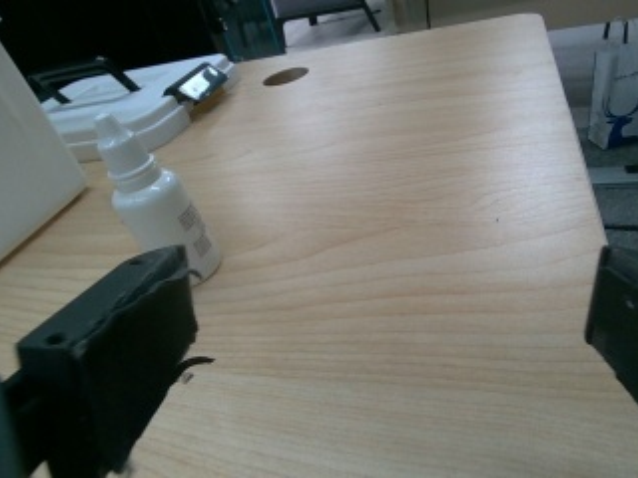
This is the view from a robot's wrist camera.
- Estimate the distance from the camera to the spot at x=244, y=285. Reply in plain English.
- Around 21.2 cm.
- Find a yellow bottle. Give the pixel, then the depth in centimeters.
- I can't find the yellow bottle in this picture.
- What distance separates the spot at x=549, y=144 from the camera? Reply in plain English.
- Maybe 23.5 cm.
